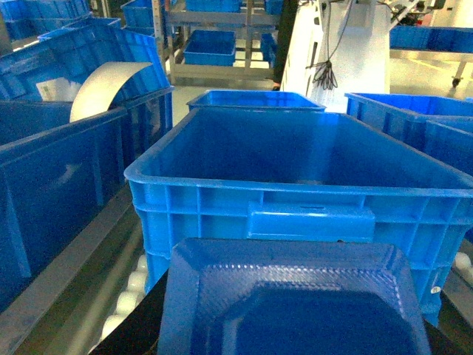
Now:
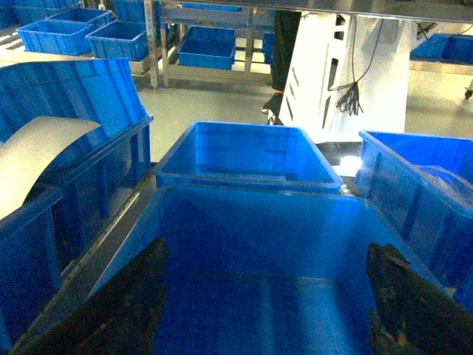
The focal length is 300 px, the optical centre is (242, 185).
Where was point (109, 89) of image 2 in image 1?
[144, 56]
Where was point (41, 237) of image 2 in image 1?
[116, 138]
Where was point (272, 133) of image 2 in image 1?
[273, 97]
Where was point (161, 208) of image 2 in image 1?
[198, 118]
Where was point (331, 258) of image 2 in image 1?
[321, 162]
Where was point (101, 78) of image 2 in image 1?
[140, 47]
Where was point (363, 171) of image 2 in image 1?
hidden
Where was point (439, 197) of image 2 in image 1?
[399, 115]
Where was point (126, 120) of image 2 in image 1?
[156, 83]
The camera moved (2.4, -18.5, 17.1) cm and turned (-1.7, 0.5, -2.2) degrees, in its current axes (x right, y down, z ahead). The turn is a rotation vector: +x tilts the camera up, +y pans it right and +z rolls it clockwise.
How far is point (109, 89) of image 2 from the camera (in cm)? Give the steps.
Same point in image 1: (144, 56)
Lens distortion: small
Corrected for the turn = (144, 56) rotated by (1.7, -0.5, 2.2) degrees = (145, 41)
Shift in y = 41 - 89 = -48 px
Pixels from centre = 41 - 185 = -144 px
Depth = (focal length × move down - pixels from centre × move ahead) / shift = (300 × (-18.5) - (-144) × 17.1) / (-48) = (-5550 - (-2462.4)) / (-48) = -3087.6 / (-48) = 64.3 cm
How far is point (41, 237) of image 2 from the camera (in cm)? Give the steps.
Same point in image 1: (116, 138)
Lens distortion: small
Corrected for the turn = (116, 138) rotated by (1.7, -0.5, 2.2) degrees = (114, 124)
Shift in y = 124 - 237 = -113 px
Pixels from centre = 124 - 185 = -61 px
Depth = (focal length × move down - pixels from centre × move ahead) / shift = (300 × (-18.5) - (-61) × 17.1) / (-113) = (-5550 - (-1043.1)) / (-113) = -4506.9 / (-113) = 39.9 cm
